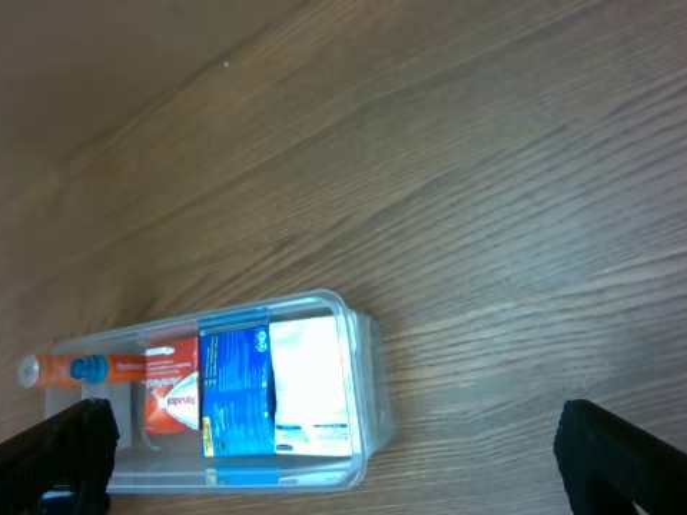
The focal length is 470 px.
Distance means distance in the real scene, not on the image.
The point at 540,322 and the point at 417,175 are 16.1 centimetres apart.
The picture puts the point at 422,314 at a depth of 39.4 centimetres.
The range from the camera to the point at 357,113 is 45.4 centimetres.
The distance between the lens and the point at 437,272 is 39.5 centimetres.
